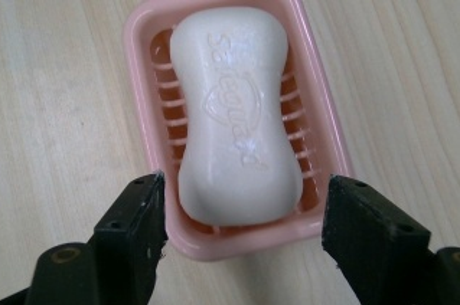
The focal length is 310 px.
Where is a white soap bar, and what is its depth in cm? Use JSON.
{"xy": [241, 173], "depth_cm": 11.9}
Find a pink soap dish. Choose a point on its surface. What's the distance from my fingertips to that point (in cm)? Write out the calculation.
Where the fingertips would meet: pixel (239, 190), depth ≈ 11.2 cm
Pink soap dish: pixel (206, 242), depth ≈ 13.2 cm
Forward = object depth - fingertip depth = 13.2 - 11.2 = 2.0 cm
Right of the fingertips ≈ -1.2 cm
Down from the fingertips ≈ 2.3 cm
Total distance = sqrt(forward^2 + right^2 + down^2) = sqrt(2.0^2 + (-1.2)^2 + 2.3^2) = 3.3 cm
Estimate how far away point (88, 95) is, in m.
0.170
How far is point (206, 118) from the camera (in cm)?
12.2
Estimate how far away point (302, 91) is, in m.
0.147
